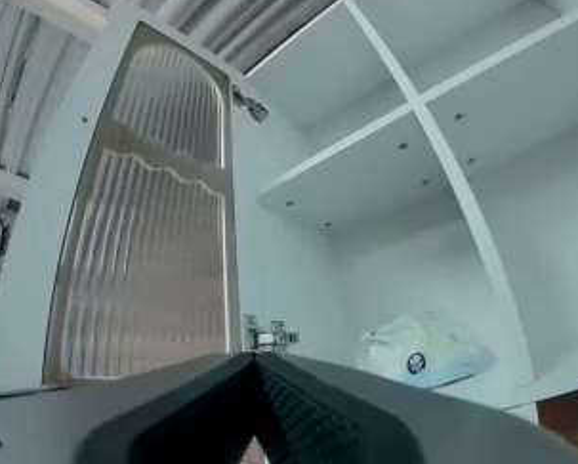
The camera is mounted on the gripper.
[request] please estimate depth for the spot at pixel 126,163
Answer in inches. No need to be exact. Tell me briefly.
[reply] 12 in or so.
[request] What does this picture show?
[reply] A low-angle view from a gripper's camera looks up into an open white cabinet with a ribbed-glass door and a plastic package on a shelf.
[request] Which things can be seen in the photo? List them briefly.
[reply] Cabinet, ribbed-glass door, hinges, shelves, plastic package, gripper
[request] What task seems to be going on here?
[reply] The gripper seems to be placing a package in the open cabinet or taking it out.
